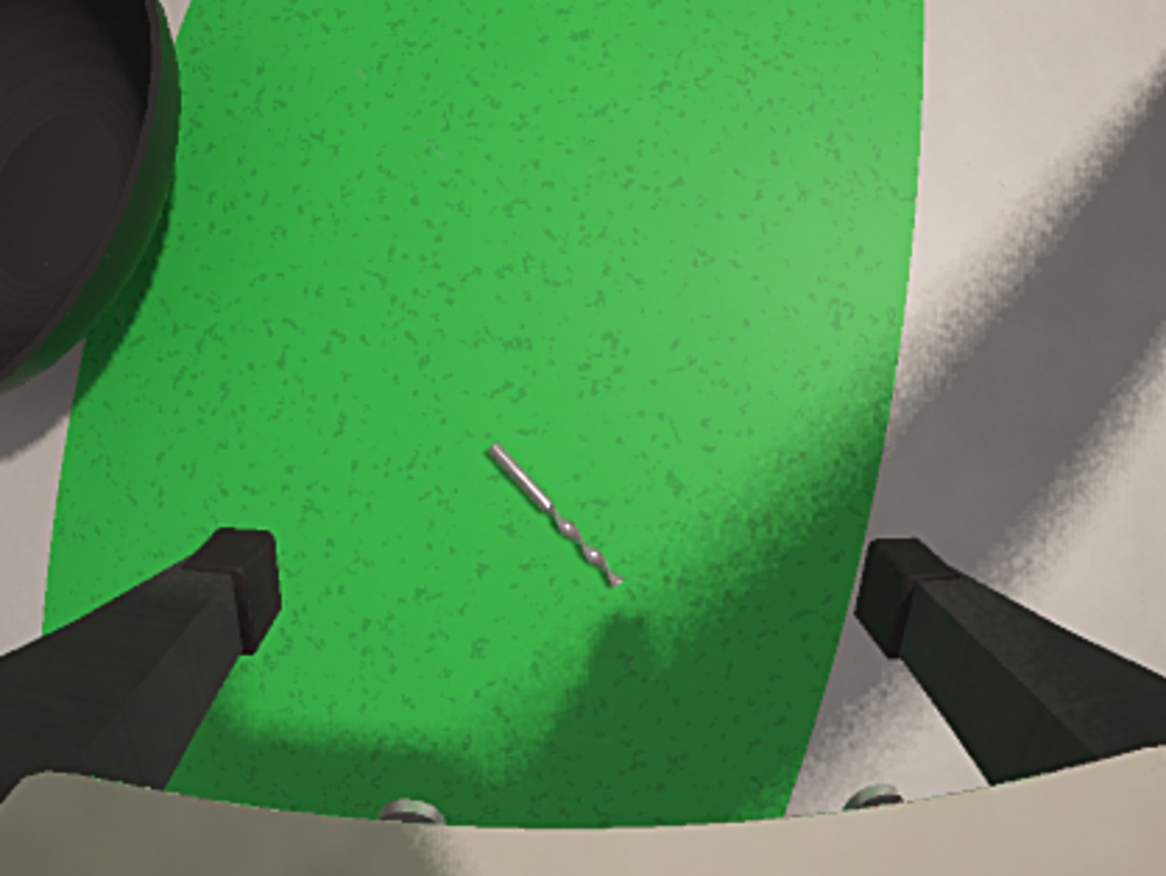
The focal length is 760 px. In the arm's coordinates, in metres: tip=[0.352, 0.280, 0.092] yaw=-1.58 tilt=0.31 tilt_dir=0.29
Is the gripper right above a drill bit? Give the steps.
Drill bit: at (550, 509)
Going straight down, the gripper lands at: (583, 525)
Offset right in the image ≈ -0.010 m
Offset up in the image ≈ 0.005 m
Image right, in the arm's axes = (cos(yaw), sin(yaw)) = (cos(-1.58), sin(-1.58)) = (-0.009, -1.000)
Image up, in the arm's axes = (-sin(yaw), cos(yaw)) = (1.000, -0.009)
Move = offset right × image right + offset up × image up = -0.010 × (-0.009, -1.000) + 0.005 × (1.000, -0.009) = (0.005, 0.010) m
Goal = tip + move = (0.352, 0.280) + (0.005, 0.010) = (0.357, 0.290) m
Distance to move = √(0.005² + 0.010²) = 0.011 m
Lined up (within 0.02 m)? 0.011 < 0.02, so yes
